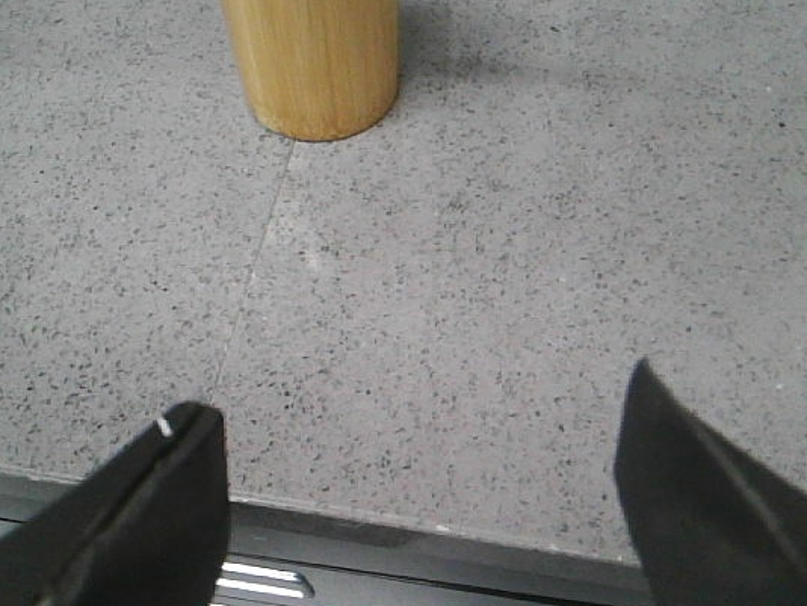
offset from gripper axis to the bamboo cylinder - left by 0.041 m and up by 0.052 m
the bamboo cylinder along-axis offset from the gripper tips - 0.221 m
